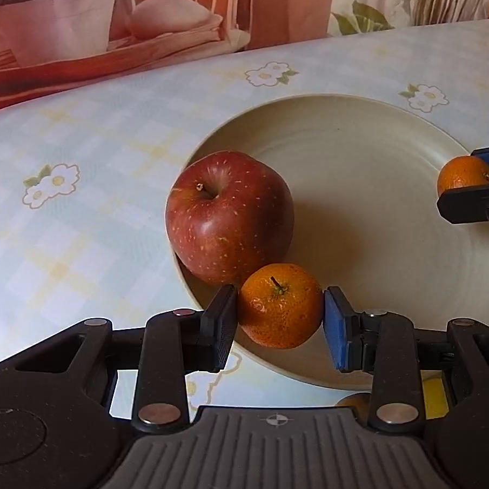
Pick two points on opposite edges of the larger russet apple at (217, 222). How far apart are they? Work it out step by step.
True size ≈ 6.0 cm
Opposite edges: (173, 249), (285, 183)
Apparent size = √((285 − 173)² + (249 − 183)²) = 130 px
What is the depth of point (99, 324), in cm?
9.2
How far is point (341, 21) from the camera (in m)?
0.498
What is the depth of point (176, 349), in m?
0.084
